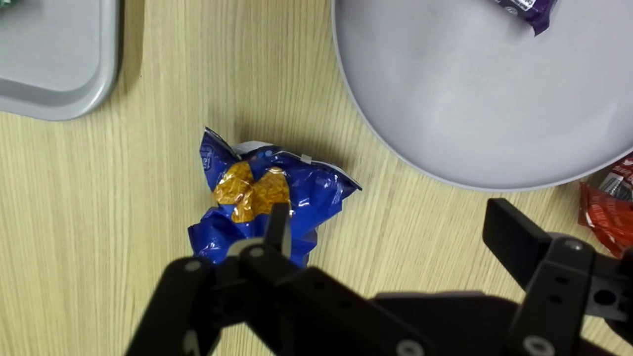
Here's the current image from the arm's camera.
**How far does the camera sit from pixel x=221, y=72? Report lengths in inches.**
That's 10.8in.

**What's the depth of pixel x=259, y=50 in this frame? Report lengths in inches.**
Somewhere near 10.5in.

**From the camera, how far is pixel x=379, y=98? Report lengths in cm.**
That's 26.9cm.

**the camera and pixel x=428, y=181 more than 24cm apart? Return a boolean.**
true

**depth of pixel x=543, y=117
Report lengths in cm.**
Roughly 27.3cm.

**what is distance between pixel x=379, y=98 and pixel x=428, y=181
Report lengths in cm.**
Straight line: 8.3cm.

